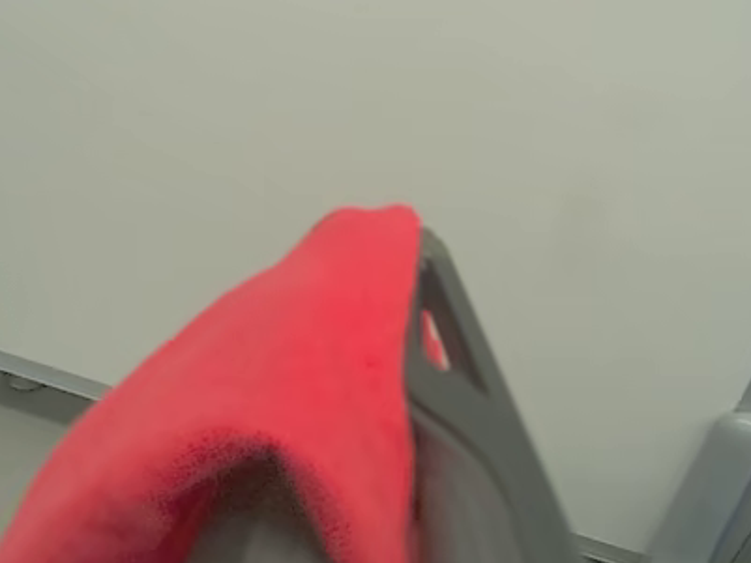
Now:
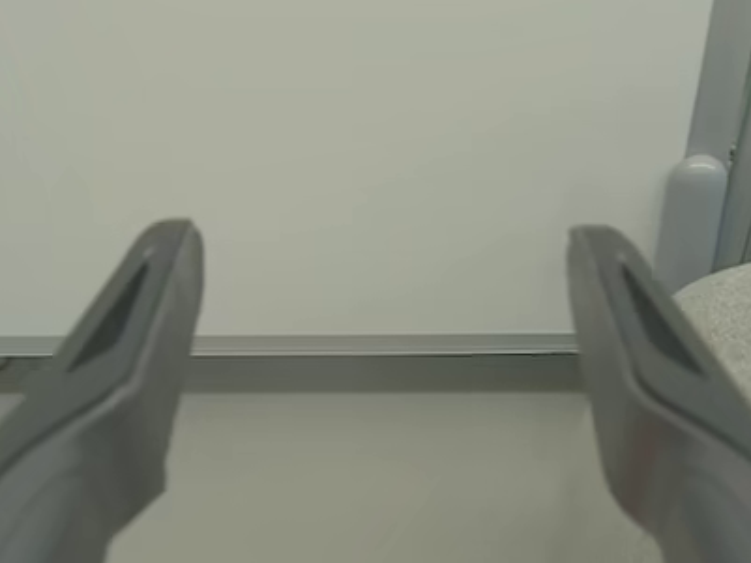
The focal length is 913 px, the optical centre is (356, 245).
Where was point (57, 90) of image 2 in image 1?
[183, 176]
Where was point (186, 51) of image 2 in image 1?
[311, 179]
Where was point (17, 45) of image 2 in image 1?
[163, 128]
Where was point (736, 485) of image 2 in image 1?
on the gripper
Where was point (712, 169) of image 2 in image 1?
out of view
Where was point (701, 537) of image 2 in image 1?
on the gripper
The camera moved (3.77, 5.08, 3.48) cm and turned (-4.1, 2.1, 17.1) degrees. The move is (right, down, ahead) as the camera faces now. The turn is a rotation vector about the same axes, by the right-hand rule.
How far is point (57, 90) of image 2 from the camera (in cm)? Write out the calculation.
Match in image 1: (183, 176)
Lens distortion: small
Corrected for the turn = (183, 176) rotated by (4.1, -2.1, -17.1) degrees = (125, 170)
Shift in y = 170 - 90 = 80 px
Pixels from centre = 170 - 245 = -75 px
Depth = (focal length * move down - pixels from centre * move ahead) / shift = (913 * 5.08 - (-75) * 3.48) / 80 = (4638.04 - (-261)) / 80 = 4899.04 / 80 = 61.2 cm
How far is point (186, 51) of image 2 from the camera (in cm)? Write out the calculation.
Match in image 1: (311, 179)
Lens distortion: small
Corrected for the turn = (311, 179) rotated by (4.1, -2.1, -17.1) degrees = (250, 135)
Shift in y = 135 - 51 = 84 px
Pixels from centre = 135 - 245 = -110 px
Depth = (focal length * move down - pixels from centre * move ahead) / shift = (913 * 5.08 - (-110) * 3.48) / 84 = (4638.04 - (-382.8)) / 84 = 5020.84 / 84 = 59.8 cm
